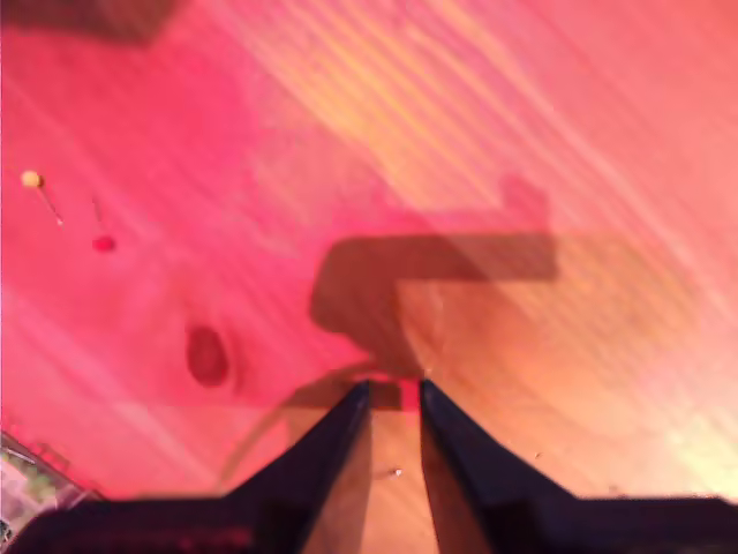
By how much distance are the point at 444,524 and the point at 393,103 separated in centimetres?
9.3

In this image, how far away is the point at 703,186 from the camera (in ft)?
0.402

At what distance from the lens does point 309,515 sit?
0.247ft

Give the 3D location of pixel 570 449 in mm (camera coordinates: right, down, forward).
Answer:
(49, 43, 134)

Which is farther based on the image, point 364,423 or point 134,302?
point 134,302

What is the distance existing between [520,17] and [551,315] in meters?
0.070

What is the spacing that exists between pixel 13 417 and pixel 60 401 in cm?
1.5

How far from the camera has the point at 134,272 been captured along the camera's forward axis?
0.438ft

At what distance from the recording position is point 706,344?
12.8 centimetres

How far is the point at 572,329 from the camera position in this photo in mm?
129

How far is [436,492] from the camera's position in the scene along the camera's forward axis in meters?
0.109

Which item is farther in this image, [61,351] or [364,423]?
[61,351]

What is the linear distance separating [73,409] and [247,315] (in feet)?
0.179

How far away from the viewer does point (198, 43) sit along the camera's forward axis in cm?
12.4

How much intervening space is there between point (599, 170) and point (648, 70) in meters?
0.024

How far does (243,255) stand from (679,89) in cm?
11.0

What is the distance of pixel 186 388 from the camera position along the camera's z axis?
0.138 meters

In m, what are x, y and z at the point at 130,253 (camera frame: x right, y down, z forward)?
(-0.062, -0.008, 0.133)

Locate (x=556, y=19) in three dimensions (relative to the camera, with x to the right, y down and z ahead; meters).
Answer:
(0.041, -0.060, 0.119)

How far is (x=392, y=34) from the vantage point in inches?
4.77
